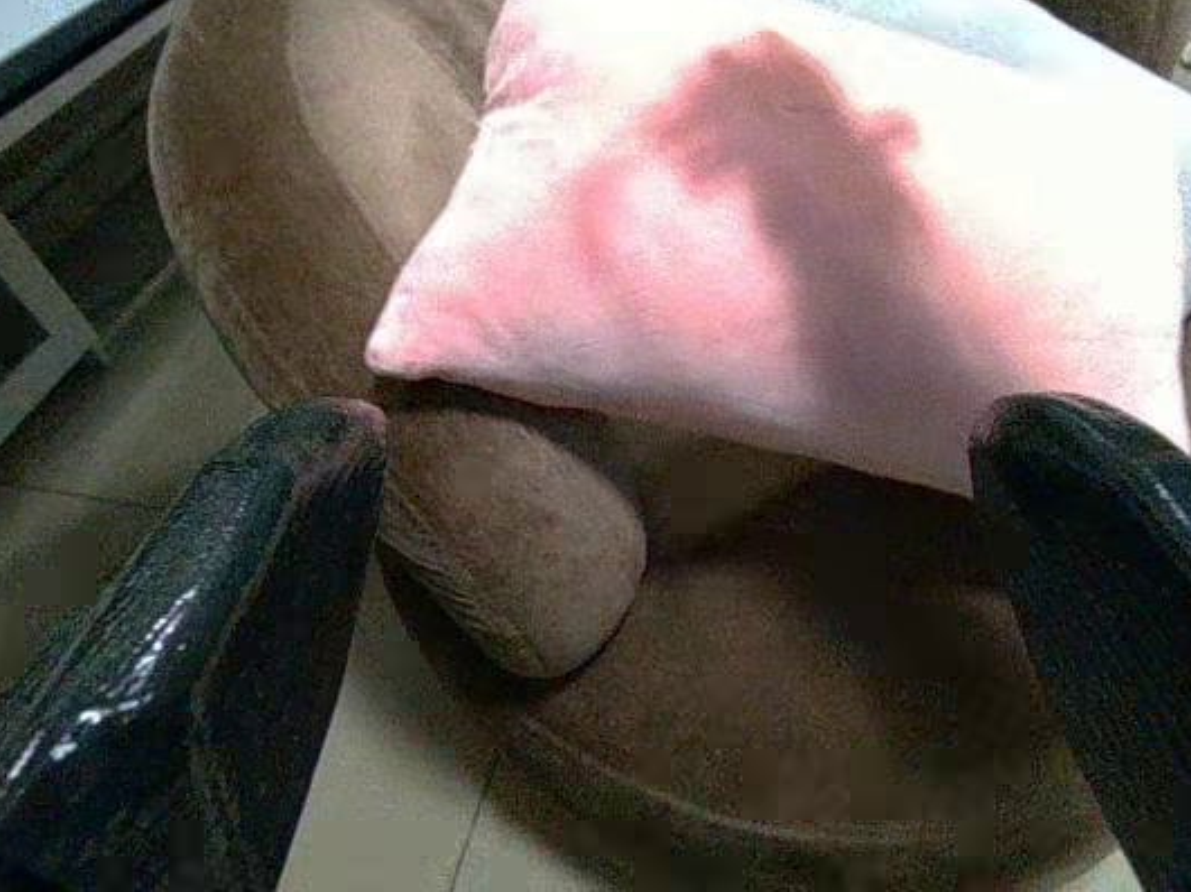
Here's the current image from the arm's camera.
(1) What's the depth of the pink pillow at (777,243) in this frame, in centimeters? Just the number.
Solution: 42.8
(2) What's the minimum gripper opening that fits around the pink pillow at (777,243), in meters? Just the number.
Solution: 0.231
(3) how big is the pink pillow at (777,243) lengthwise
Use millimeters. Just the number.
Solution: 364
